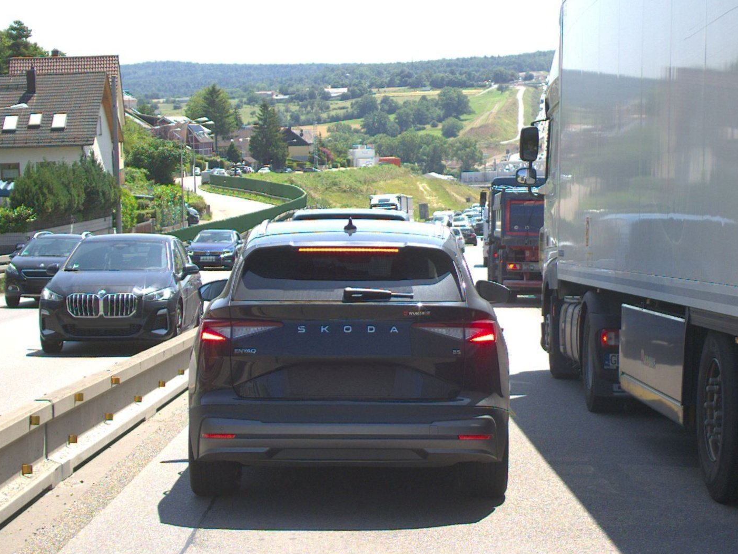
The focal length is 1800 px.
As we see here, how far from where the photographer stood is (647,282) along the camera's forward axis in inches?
506

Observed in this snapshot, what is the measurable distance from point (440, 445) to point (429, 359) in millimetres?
451

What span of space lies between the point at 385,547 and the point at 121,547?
1.31 m

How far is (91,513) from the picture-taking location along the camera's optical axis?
10021 mm

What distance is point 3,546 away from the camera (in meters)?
9.01

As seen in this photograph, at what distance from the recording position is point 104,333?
24042 mm

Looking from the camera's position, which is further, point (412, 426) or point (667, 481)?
point (667, 481)

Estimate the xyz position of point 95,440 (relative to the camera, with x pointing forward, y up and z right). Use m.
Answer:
(11.69, -1.05, -1.77)

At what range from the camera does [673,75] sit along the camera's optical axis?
38.9ft

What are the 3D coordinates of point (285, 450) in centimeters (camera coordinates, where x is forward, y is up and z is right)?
(932, -89, -43)

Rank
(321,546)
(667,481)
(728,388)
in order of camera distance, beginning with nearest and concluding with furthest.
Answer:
1. (321,546)
2. (728,388)
3. (667,481)

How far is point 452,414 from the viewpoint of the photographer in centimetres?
937

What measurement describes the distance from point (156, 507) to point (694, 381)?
3.47 metres

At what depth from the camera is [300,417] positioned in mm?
9346

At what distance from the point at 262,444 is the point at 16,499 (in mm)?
1421

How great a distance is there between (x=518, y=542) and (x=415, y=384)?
98 cm

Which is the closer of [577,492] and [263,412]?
[263,412]

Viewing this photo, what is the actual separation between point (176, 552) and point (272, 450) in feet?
2.69

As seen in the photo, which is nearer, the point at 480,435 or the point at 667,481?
the point at 480,435

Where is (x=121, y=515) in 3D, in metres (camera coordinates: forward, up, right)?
(9.85, -1.29, -1.34)

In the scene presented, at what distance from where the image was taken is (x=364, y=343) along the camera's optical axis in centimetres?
936

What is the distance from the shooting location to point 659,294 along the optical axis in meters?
12.2

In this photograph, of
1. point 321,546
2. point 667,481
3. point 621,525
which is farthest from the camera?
point 667,481
